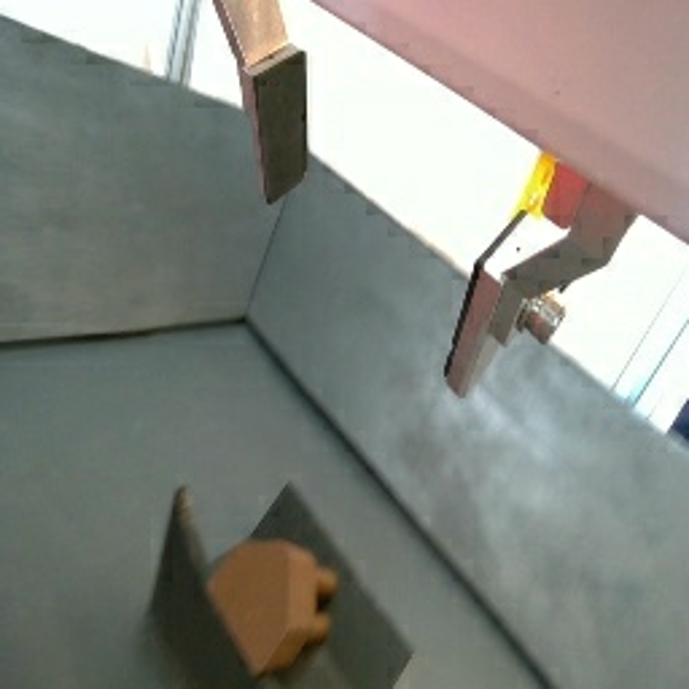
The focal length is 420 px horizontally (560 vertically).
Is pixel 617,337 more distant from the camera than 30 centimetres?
Yes
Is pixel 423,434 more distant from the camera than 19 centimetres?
Yes
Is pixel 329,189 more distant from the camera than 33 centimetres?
Yes
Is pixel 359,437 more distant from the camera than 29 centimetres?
Yes
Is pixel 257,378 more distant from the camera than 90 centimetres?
No
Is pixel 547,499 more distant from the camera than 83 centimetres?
No
